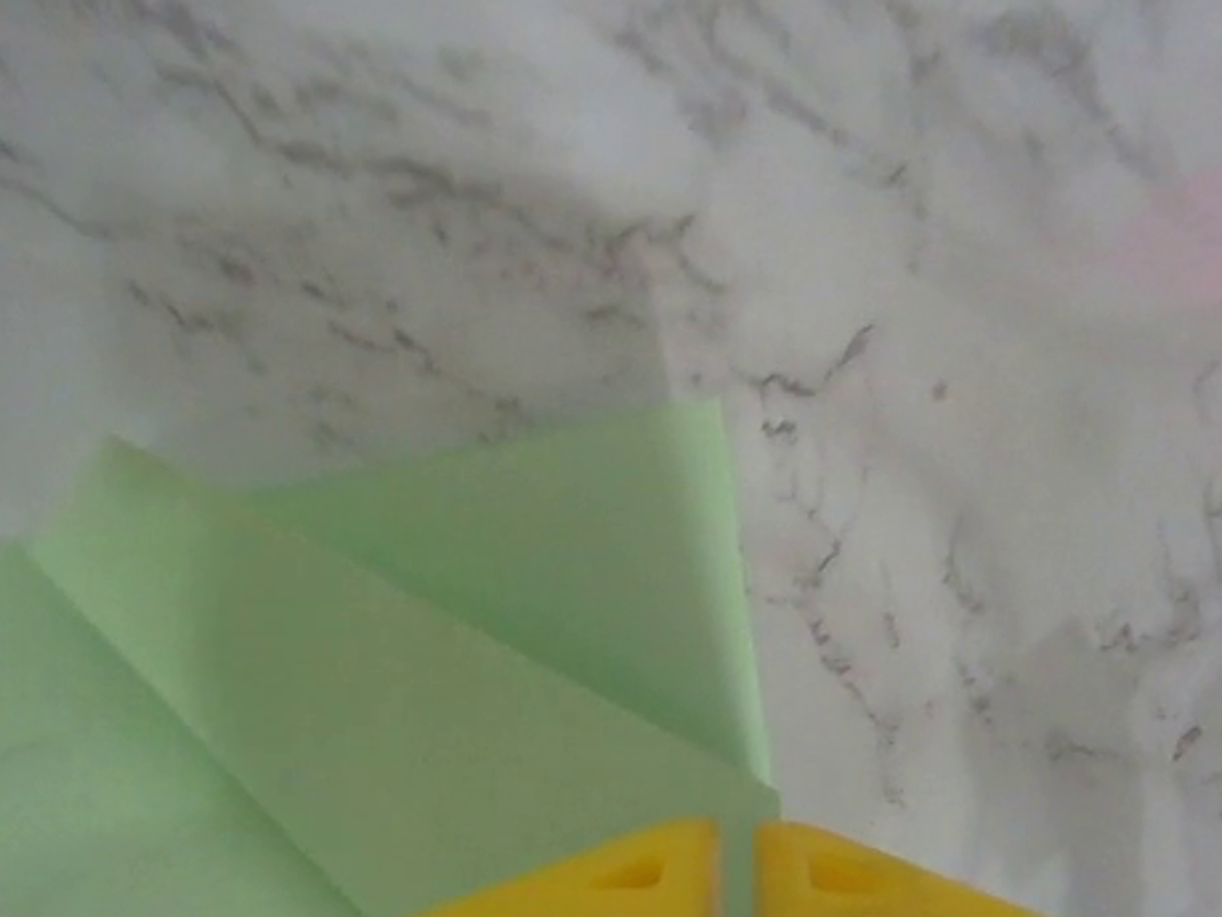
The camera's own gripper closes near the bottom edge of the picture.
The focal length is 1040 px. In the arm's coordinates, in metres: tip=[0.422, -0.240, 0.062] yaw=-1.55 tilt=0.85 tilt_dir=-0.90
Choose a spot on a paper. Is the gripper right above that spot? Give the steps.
Paper: at (142, 889)
Spot straight below the gripper: (507, 781)
Error right in the picture ≈ -0.038 m
Error up in the picture ≈ -0.007 m
Picture right, in the arm's axes = (cos(yaw), sin(yaw)) = (cos(-1.55), sin(-1.55)) = (0.021, -1.000)
Picture up, in the arm's axes = (-sin(yaw), cos(yaw)) = (1.000, 0.021)
Move = error right × picture right + error up × picture up = -0.038 × (0.021, -1.000) + (-0.007) × (1.000, 0.021) = (-0.008, 0.038) m
Target = tip + move = (0.422, -0.240) + (-0.008, 0.038) = (0.414, -0.202) m
Distance to move = √((-0.008)² + 0.038²) = 0.039 m
Lined up (within 0.02 m)? 0.039 ≥ 0.02, so no
